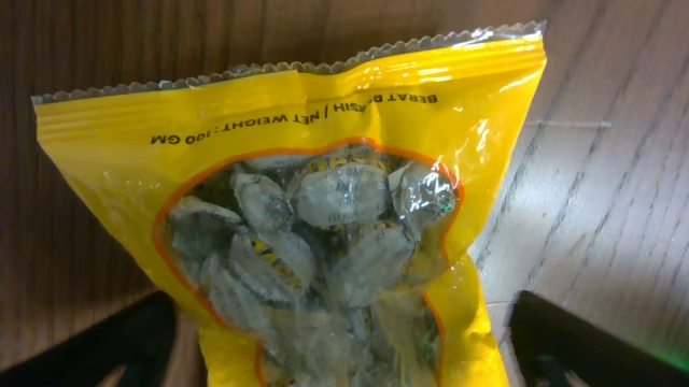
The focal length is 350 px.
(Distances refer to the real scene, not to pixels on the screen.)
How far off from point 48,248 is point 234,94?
84 mm

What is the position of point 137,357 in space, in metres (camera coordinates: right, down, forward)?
(-0.047, 0.038, 0.080)

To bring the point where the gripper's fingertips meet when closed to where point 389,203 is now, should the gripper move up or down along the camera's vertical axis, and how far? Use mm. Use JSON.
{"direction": "up", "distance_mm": 32}

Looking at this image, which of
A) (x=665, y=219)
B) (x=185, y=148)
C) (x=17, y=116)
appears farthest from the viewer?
(x=665, y=219)

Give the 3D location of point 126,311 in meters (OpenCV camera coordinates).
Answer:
(-0.048, 0.027, 0.078)

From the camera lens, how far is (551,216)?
0.115 metres

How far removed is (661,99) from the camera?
10.8cm

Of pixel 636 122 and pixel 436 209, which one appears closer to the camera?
pixel 436 209

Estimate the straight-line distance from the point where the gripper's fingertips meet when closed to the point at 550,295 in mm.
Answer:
80

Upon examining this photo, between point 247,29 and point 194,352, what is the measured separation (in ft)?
0.347

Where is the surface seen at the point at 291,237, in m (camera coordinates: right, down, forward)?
(-0.012, 0.010, 0.081)

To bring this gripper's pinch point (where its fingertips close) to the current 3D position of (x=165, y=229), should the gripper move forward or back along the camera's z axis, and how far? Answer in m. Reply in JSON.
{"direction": "back", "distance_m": 0.018}

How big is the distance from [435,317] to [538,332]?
2.5cm

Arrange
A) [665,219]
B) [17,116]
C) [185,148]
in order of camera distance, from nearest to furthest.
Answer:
[185,148], [17,116], [665,219]

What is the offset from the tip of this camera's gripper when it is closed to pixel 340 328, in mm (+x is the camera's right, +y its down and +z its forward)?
(0, 0, -5)

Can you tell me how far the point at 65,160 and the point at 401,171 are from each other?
71 mm

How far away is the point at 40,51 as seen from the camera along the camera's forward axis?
3.68 inches

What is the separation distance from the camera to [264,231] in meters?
0.080

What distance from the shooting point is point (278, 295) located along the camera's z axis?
3.41 inches

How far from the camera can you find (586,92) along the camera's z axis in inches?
4.18

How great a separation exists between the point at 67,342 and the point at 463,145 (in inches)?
3.47

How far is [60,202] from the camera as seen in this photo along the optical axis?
104mm

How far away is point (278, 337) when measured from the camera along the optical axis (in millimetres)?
91

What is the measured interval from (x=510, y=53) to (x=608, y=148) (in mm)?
63

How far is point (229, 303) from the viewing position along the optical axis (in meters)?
0.086

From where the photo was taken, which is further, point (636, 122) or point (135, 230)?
point (636, 122)
